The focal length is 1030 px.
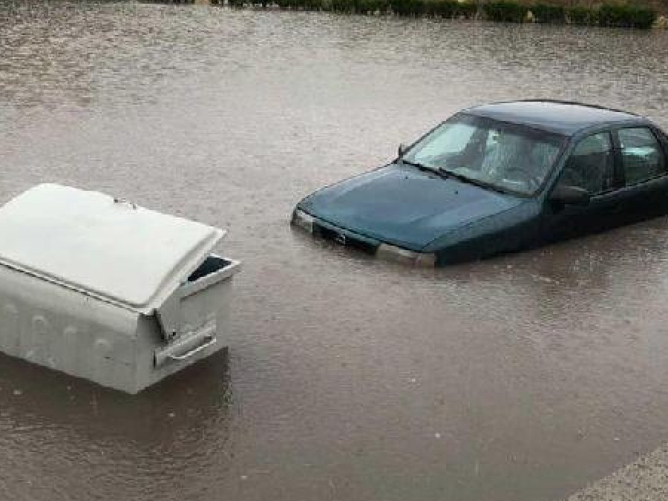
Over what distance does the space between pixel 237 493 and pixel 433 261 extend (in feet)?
13.5

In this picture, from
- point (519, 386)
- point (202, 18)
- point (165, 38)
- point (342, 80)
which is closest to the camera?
point (519, 386)

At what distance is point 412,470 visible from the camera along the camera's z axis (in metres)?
6.07

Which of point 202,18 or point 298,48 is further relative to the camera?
point 202,18

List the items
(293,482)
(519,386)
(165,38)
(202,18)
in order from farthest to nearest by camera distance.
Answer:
(202,18), (165,38), (519,386), (293,482)

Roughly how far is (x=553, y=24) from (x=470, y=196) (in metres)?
26.3

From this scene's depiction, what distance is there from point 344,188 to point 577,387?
3.85m

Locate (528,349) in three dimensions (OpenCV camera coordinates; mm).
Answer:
(1499, 762, 7953)

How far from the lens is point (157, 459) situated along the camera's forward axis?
19.9ft

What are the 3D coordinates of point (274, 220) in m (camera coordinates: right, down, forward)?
(-0.63, -0.31, 10.87)

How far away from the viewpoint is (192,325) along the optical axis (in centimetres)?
694

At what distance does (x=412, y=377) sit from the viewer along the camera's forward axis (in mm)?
7303

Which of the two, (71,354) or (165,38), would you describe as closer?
(71,354)

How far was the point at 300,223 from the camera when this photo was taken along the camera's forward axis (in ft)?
33.9

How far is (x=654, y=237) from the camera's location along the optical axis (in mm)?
11291

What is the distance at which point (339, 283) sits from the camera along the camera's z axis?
9047 millimetres

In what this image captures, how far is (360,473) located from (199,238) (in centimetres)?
189

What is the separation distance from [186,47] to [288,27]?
583 centimetres

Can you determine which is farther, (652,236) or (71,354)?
(652,236)

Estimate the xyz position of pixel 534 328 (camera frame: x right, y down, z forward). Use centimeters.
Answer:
(163, 64, 840)

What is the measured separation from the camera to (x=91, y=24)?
2674 centimetres

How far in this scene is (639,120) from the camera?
11.5 metres

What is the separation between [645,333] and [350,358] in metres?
2.61
